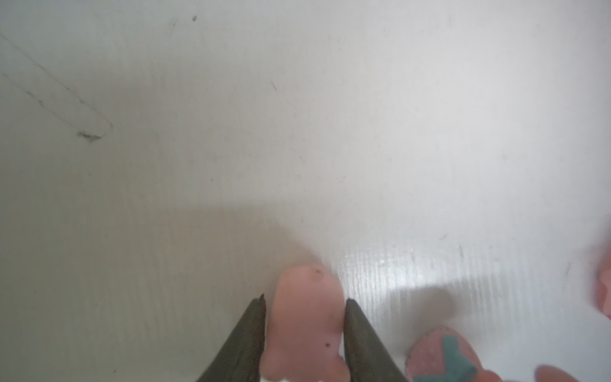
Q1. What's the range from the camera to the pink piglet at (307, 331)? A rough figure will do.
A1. 8 cm.

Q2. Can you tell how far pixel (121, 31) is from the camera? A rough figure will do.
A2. 9 cm.

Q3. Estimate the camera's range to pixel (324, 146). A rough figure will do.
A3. 10 cm.

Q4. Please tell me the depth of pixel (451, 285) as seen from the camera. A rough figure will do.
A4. 10 cm.

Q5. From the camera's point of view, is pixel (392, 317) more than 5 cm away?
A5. Yes.

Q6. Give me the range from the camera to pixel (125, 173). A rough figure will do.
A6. 9 cm.

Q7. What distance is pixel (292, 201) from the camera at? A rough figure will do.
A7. 10 cm.

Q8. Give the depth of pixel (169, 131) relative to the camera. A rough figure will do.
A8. 9 cm.

